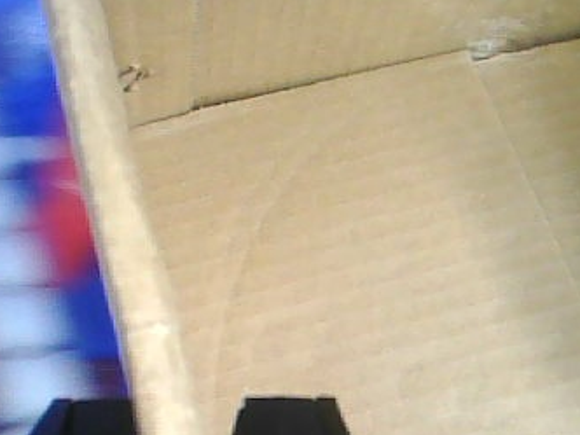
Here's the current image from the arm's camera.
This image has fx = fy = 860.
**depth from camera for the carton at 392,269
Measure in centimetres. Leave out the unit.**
31.1

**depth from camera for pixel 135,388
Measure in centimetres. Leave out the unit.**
9.7

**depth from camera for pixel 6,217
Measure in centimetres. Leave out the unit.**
42.6

